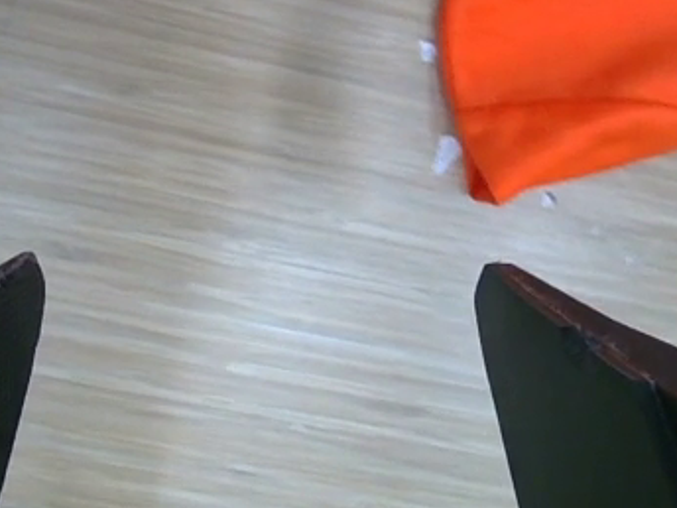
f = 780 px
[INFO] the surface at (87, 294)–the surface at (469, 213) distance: 0.157 m.
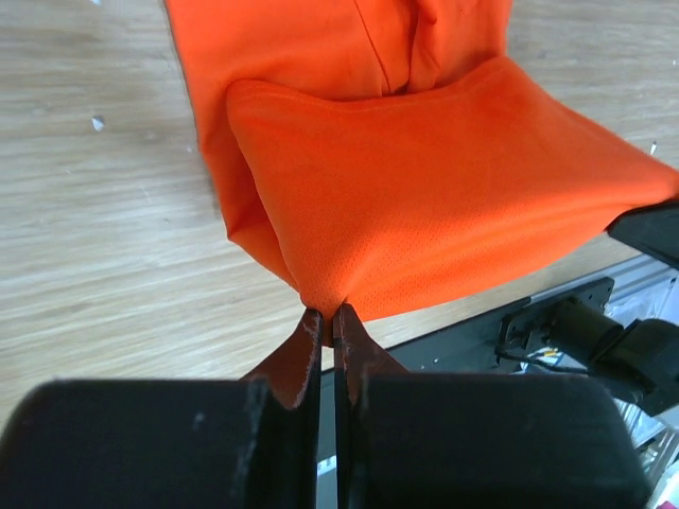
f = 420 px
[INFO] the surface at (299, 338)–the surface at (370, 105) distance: 0.176 m.
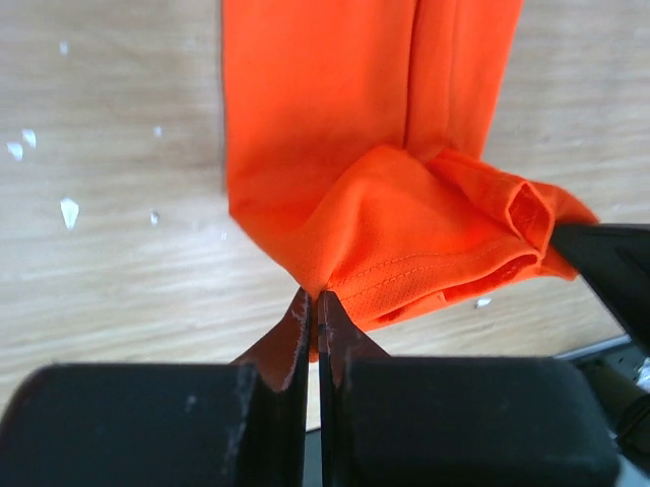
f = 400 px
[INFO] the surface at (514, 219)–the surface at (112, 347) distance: 0.266 m.
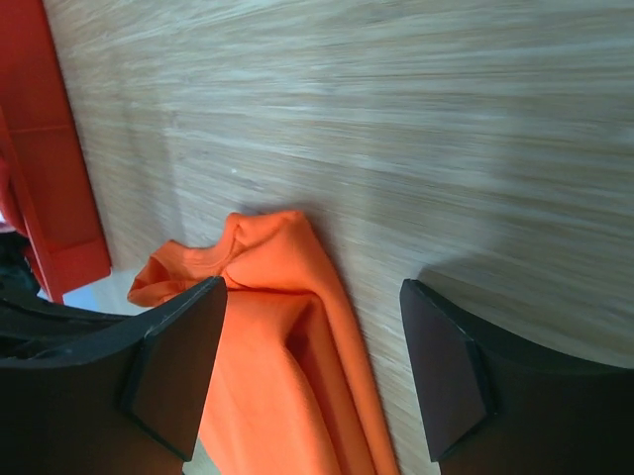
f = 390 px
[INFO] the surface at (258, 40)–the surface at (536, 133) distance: 0.127 m.
